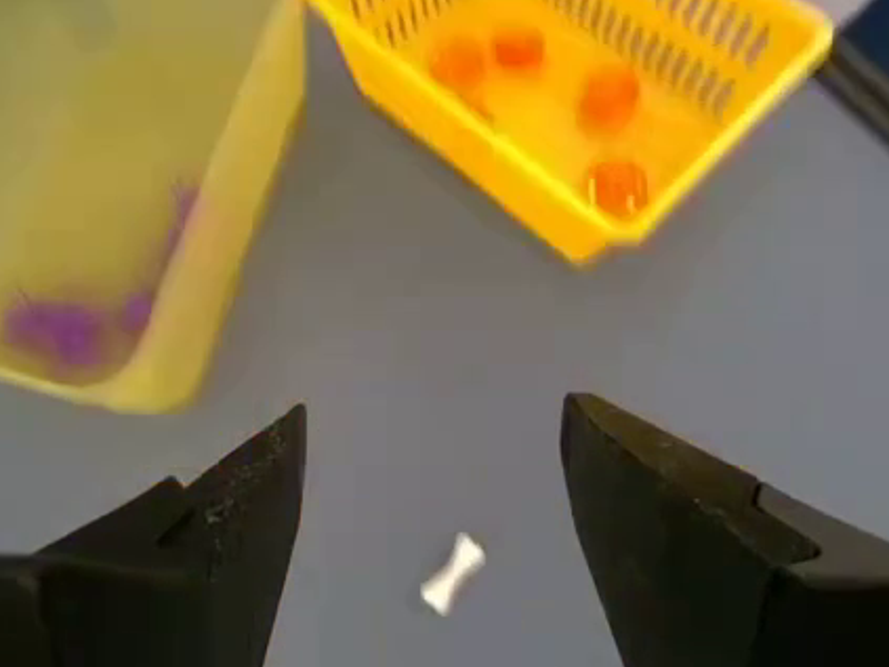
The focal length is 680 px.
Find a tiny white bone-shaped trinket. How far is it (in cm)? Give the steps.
Pixel: (455, 575)
Edges: (431, 604), (475, 543)
Span in pixels = sqrt((475 - 431)**2 + (604 - 543)**2) = 75 px
Physical span ~ 2.5 cm
Depth = focal length * physical span / span in pixels = 680 * 2.5 / 75 = 22.7 cm
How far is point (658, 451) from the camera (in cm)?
8.5
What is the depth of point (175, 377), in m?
0.234
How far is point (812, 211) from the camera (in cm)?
26.5
